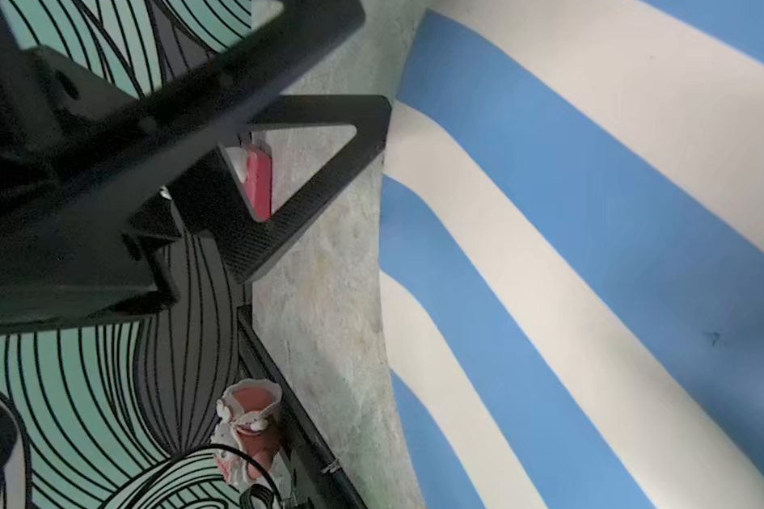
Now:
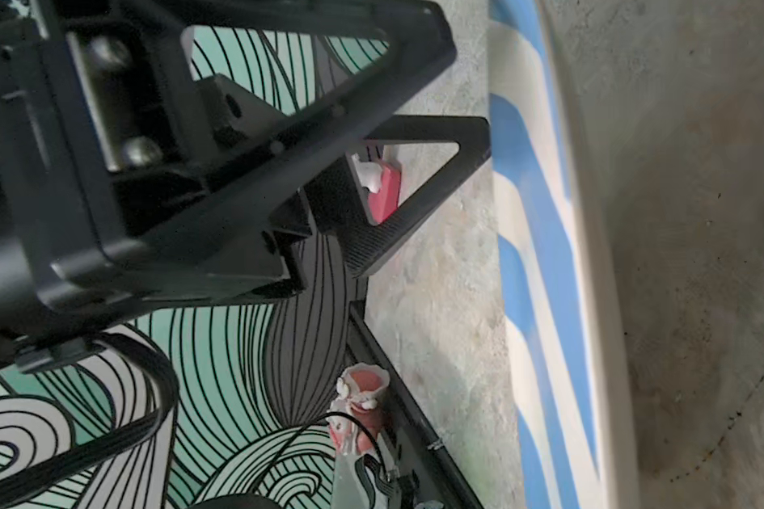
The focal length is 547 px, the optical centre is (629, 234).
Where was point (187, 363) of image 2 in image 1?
[33, 396]
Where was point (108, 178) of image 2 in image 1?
moved
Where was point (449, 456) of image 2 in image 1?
[346, 479]
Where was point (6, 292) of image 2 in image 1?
out of view
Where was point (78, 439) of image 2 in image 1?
out of view
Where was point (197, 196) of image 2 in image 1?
moved
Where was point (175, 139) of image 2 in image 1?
moved
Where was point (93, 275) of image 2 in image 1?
moved
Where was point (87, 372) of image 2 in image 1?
out of view
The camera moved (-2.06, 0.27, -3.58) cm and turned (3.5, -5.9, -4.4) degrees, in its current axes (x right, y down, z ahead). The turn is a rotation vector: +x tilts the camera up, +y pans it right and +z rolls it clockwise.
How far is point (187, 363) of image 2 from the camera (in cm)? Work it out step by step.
In image 1: (33, 396)
Lens distortion: small, but non-square pixels can throw off triangulation
Estimated depth ≈ 48.2 cm
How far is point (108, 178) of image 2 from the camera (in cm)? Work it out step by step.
In image 1: it moved, so can't triangulate
Estimated depth ≈ 10.5 cm
